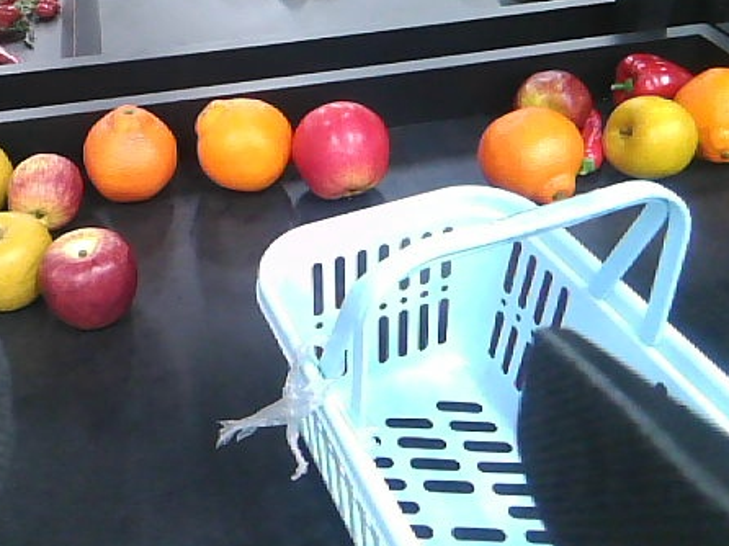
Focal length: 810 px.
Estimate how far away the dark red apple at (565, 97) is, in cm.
79.9
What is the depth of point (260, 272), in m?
0.49
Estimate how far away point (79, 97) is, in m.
0.92
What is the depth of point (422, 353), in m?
0.61
